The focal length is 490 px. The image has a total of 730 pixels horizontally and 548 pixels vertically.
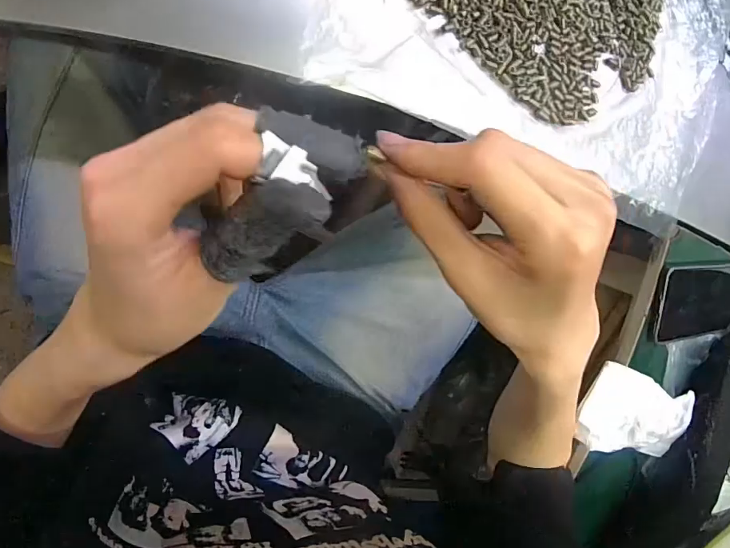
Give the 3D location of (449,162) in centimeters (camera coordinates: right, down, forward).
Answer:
(3.2, -4.2, 17.9)

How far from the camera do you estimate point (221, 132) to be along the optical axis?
149mm

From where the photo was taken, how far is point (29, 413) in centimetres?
25.2

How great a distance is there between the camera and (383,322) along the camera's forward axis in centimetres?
53.1

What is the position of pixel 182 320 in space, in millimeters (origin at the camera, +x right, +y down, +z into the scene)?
(-74, 20, 190)

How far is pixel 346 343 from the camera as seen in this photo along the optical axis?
1.683 ft

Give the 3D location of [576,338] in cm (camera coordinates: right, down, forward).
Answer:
(10.5, 3.3, 22.7)

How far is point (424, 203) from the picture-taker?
0.676 ft

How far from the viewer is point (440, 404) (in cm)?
53.2

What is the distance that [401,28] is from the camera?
0.28 metres

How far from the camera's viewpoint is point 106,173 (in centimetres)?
15.3

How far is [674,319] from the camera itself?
412 mm
